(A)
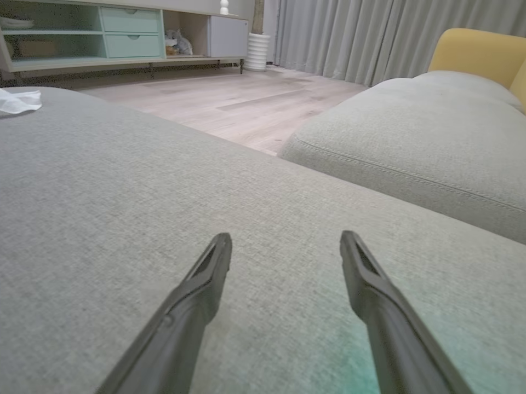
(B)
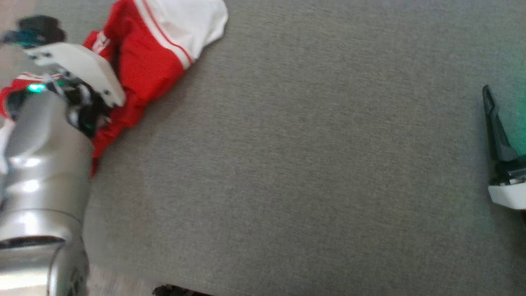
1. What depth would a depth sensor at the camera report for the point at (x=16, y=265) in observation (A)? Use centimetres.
11.6 centimetres
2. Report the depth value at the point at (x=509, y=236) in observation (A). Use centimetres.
31.4 centimetres
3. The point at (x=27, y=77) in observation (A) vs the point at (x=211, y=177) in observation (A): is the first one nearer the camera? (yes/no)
no
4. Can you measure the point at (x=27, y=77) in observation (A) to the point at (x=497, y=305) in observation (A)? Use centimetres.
253.4 centimetres
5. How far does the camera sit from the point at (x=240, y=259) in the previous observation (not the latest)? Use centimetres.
13.0 centimetres
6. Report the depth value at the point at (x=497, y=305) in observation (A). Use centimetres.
12.0 centimetres
